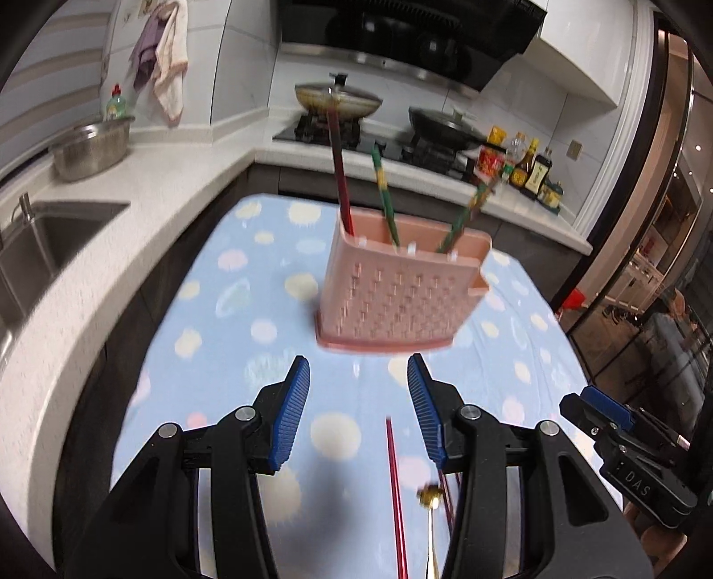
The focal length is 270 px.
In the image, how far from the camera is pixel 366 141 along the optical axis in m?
0.907

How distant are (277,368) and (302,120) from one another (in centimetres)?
83.9

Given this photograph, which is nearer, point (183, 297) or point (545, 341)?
point (183, 297)

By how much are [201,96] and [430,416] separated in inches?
32.80

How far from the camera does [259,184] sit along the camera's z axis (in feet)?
2.326

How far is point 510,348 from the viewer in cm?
37.9

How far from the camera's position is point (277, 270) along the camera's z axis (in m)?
0.378

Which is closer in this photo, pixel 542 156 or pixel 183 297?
pixel 183 297

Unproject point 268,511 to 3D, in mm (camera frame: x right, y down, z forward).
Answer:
(-75, 186, 164)

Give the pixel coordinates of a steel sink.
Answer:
(48,235)

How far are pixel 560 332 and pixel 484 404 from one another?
1.012 feet

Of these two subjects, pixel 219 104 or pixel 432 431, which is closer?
pixel 432 431

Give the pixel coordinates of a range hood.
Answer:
[410, 35]

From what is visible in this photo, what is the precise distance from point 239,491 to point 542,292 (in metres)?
1.306

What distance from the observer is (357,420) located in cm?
25.2

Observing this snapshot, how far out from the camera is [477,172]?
1.066 m

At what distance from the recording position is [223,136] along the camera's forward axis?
2.146ft

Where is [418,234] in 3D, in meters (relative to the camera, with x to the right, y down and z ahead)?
(0.067, -0.059, 0.290)

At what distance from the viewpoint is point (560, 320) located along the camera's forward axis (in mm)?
1307
